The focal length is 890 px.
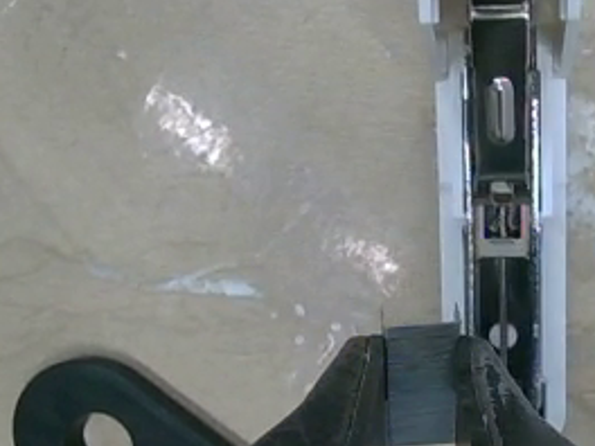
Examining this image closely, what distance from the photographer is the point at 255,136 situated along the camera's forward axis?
221 mm

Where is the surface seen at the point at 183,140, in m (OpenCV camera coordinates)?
(-0.027, -0.020, 0.226)

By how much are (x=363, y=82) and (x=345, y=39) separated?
0.01 metres

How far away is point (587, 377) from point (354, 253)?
0.215 ft

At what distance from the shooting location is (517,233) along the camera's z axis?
0.603 ft

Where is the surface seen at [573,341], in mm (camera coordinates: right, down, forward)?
(68, 29, 212)

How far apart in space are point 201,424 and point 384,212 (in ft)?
0.24

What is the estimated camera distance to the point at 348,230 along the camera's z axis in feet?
0.72

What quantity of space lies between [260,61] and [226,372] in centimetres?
8.0

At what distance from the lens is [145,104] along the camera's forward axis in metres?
0.23

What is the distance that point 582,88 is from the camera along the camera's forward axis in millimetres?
202

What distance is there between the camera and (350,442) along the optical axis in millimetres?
96

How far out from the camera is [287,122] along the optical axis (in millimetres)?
219

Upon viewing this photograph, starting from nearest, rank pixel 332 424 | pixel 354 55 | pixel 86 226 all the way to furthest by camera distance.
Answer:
pixel 332 424
pixel 354 55
pixel 86 226

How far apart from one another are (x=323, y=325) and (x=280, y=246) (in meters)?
0.02

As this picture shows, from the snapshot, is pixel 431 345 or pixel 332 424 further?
pixel 431 345

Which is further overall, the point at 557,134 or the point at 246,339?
the point at 246,339

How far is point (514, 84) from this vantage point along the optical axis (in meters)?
0.17

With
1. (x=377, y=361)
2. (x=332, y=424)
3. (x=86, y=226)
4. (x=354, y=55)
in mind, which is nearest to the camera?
(x=332, y=424)

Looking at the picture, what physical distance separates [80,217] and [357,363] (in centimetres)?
12.6

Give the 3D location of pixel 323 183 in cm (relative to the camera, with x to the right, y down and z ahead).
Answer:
(0.7, -1.0, 22.0)

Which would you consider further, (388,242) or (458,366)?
(388,242)

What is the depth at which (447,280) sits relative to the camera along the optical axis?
8.31 inches
